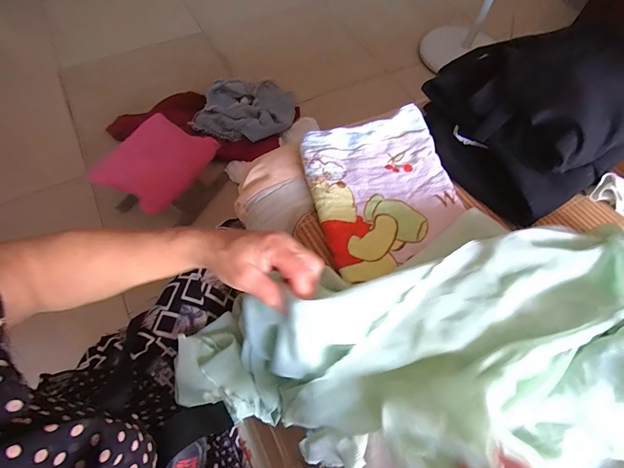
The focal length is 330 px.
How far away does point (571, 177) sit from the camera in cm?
46.0

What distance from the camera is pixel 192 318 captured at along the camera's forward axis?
460 mm

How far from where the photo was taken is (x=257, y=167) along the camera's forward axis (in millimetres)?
507

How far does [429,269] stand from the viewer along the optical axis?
33.3 cm

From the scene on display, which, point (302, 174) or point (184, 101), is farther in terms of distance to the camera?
point (184, 101)

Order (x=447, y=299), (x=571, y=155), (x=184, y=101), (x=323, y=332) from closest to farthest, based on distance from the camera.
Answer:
(x=323, y=332)
(x=447, y=299)
(x=571, y=155)
(x=184, y=101)

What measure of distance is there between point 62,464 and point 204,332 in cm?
27.9

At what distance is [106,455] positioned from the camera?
0.572 feet

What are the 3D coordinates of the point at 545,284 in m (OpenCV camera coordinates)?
(0.242, 0.053, 0.343)

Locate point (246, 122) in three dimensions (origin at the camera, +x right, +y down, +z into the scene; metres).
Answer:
(-0.215, -0.367, 1.086)

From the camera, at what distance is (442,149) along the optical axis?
0.557 m

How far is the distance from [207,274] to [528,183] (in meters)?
0.470

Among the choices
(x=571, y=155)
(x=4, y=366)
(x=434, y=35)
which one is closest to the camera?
(x=4, y=366)

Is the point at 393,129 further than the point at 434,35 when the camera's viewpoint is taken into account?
No

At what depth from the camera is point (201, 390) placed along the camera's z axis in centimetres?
41.4

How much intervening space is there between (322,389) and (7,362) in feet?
0.757

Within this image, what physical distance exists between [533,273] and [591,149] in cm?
22.1

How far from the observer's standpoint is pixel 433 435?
0.257m

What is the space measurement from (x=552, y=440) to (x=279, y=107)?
1149mm

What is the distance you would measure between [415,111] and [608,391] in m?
0.403

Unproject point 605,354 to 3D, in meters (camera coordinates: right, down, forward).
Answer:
(0.274, 0.113, 0.309)

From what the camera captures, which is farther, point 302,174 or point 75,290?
point 302,174

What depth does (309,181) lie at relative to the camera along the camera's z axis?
18.77 inches
